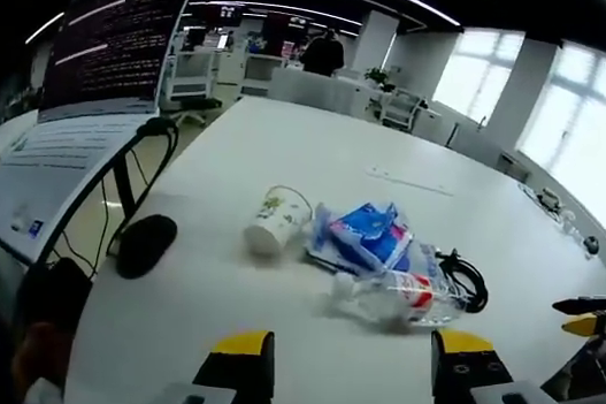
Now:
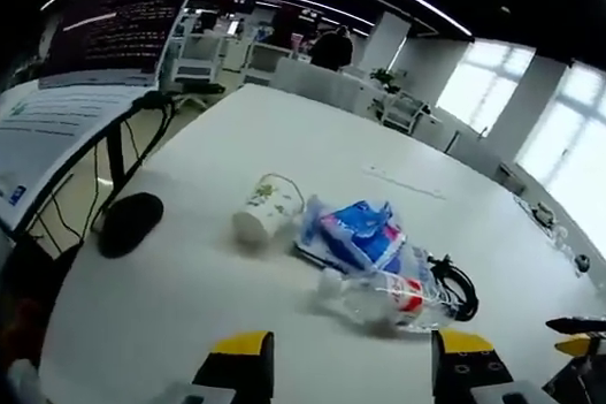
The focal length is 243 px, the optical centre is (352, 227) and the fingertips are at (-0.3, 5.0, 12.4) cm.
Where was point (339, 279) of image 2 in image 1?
[351, 281]
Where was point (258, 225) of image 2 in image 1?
[270, 237]
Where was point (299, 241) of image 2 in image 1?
[310, 247]
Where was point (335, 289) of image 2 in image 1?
[347, 291]
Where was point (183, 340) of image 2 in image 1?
[200, 349]
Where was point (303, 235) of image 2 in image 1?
[313, 242]
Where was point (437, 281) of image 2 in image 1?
[446, 275]
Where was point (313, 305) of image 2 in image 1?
[328, 309]
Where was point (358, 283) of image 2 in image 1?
[369, 284]
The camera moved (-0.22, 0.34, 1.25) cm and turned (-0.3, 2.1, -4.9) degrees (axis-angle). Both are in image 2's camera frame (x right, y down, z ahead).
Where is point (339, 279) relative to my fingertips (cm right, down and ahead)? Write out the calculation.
In image 1: (351, 281)
Lens distortion: small
With the camera's turn undone = (351, 281) rotated by (0.3, -2.1, 4.9) degrees = (338, 279)
Disparity in x = 338 − 339 = -1 px, too small to triangulate
Estimated depth ≈ 24.8 cm
Right of the camera = (x − centre x) × depth ÷ focal length = (339 − 352) × 24.8 ÷ 243 = -1.3 cm
Down from the camera = (y − centre y) × depth ÷ focal length = (279 − 227) × 24.8 ÷ 243 = 5.3 cm
From the fingertips = (right, down, depth) − fingertips = (-1.3, 5.3, 24.8) − (-0.3, 5.0, 12.4) = (-1.0, 0.3, 12.4) cm
If I closed now, would that point be between the fingertips? no
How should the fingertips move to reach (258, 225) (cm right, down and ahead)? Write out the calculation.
In image 1: (270, 237)
Lens distortion: small
With the camera's turn undone = (270, 237) rotated by (0.3, -2.1, 4.9) degrees = (259, 228)
Disparity in y = 228 − 225 = 3 px, too small to triangulate
Estimated depth ≈ 25.1 cm
Right of the camera ≈ -10.3 cm
Down from the camera ≈ -0.2 cm
From the fingertips = (right, down, depth) − fingertips = (-10.3, -0.2, 25.1) − (-0.3, 5.0, 12.4) = (-10.0, -5.2, 12.7) cm
If I closed now, would that point be between the fingertips? no
